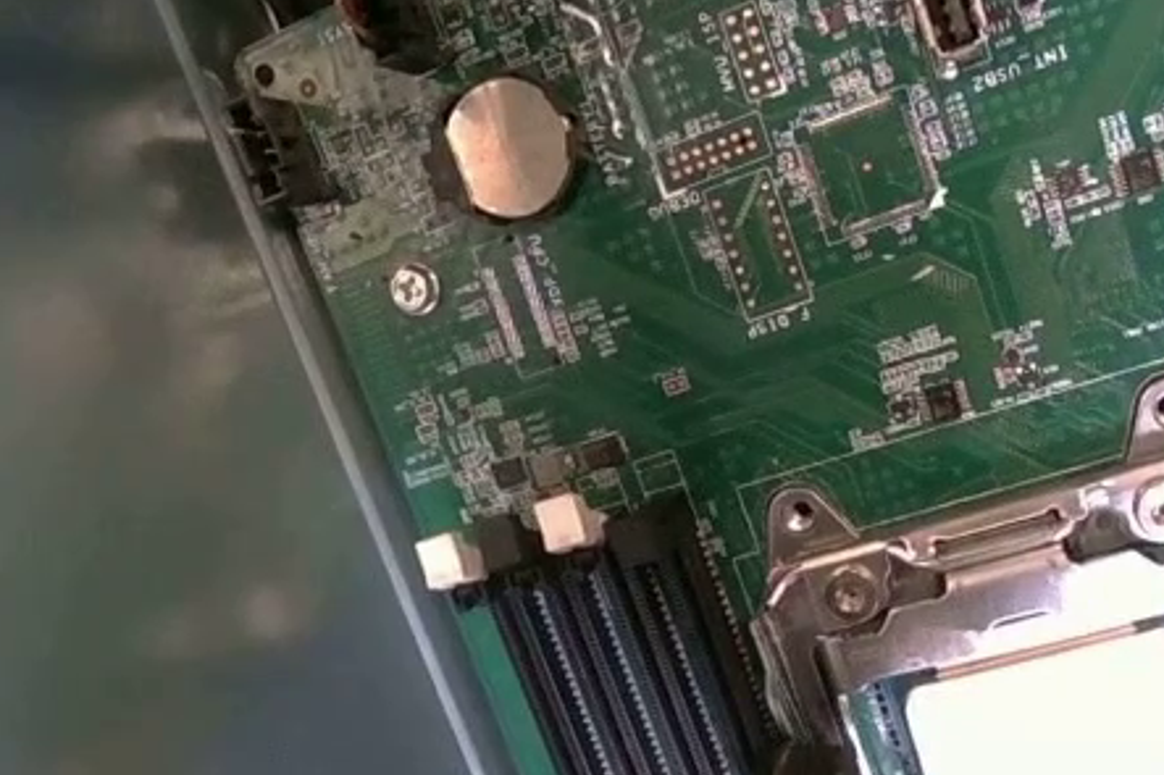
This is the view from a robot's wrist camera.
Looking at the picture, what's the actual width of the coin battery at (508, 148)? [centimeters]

2.0 centimeters

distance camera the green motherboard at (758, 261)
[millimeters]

154 millimeters

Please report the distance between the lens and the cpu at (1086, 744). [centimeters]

15.3 centimeters

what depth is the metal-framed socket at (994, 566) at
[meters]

0.151 meters

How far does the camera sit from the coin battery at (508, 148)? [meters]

0.152 meters

